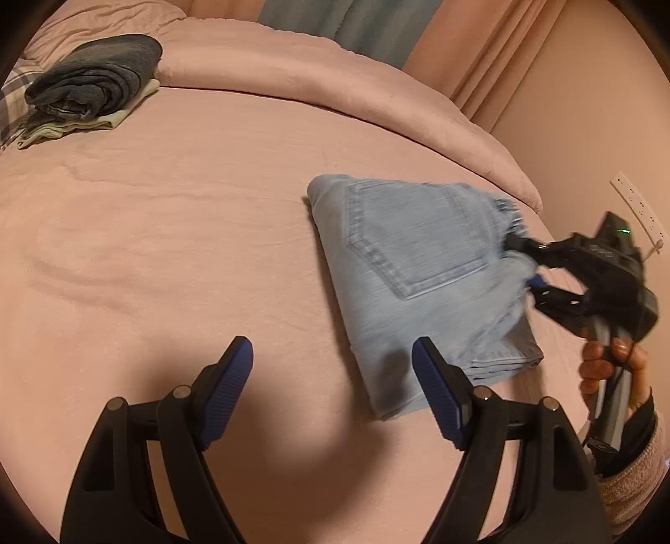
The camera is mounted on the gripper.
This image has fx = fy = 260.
Q1. Find the distance between the point at (398, 204) and the camera.
A1. approximately 18.2 cm

Q2. Between the point at (266, 442) and the point at (305, 280), how much farther out is the latter?
A2. approximately 7.3 cm

Q3. which is deeper the point at (259, 294) or the point at (385, 65)
A3. the point at (385, 65)

Q4. Distance between the point at (235, 422) and the point at (305, 280) please
A4. approximately 11.2 cm

Q5. How far does the point at (235, 422) lie from the point of view of this shot?
A5. approximately 11.8 cm

Q6. what depth is the point at (487, 249) at
A6. approximately 18.1 cm

